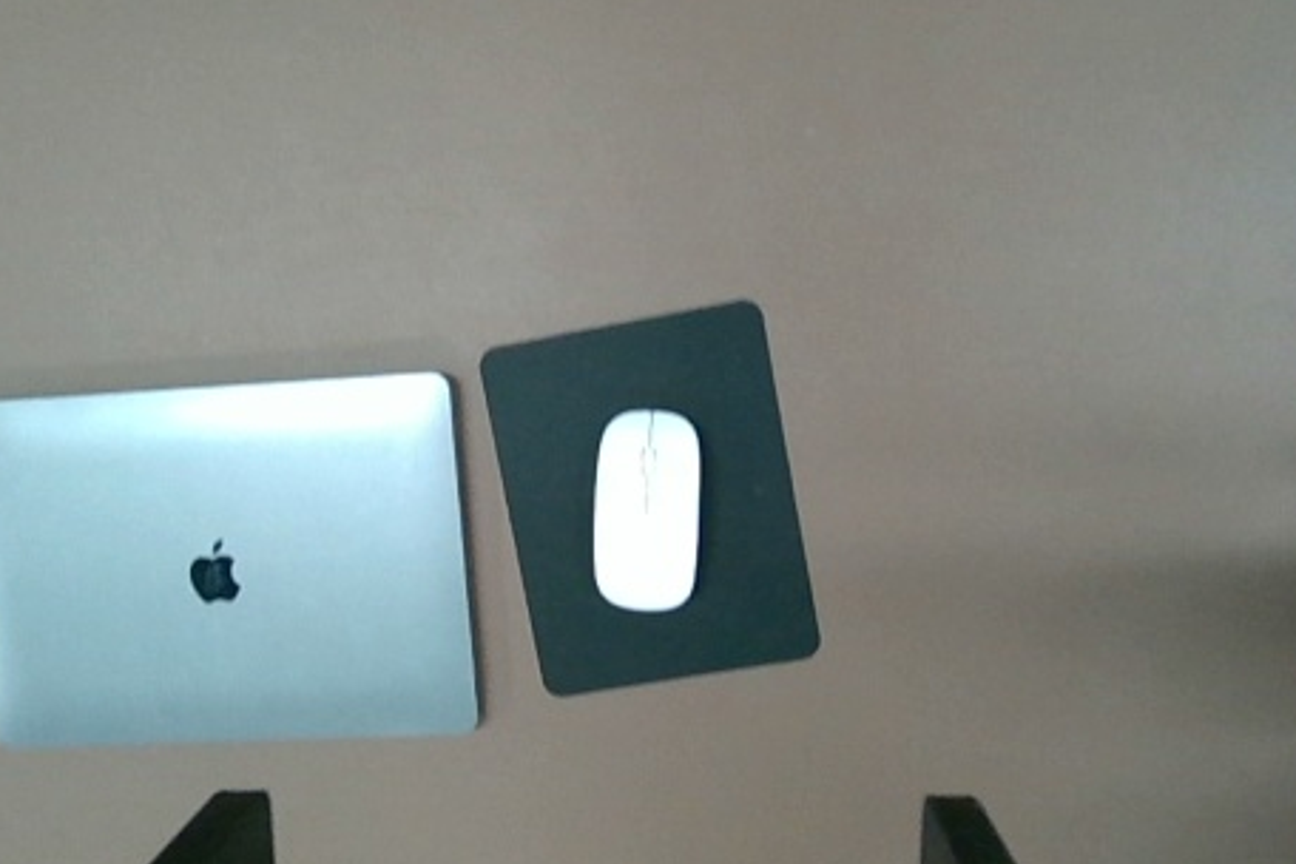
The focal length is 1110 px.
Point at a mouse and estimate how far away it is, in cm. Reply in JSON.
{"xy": [649, 513], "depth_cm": 61.3}
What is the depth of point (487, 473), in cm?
63.9
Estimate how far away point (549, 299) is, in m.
0.627
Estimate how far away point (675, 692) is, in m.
0.644
